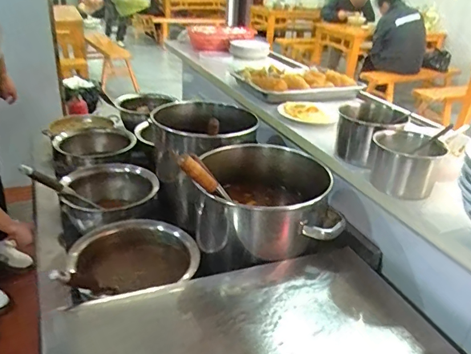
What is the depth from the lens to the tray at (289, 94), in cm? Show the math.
Edges: (230, 74), (363, 88)
True size across the view: about 43.4 cm
Size in pixels = sqrt((363 - 230)^2 + (88 - 74)^2) = 134 px
Focal length: about 430 px
Depth = focal length * true size / size in pixels = 430 * 43.4 / 134 = 139.3 cm
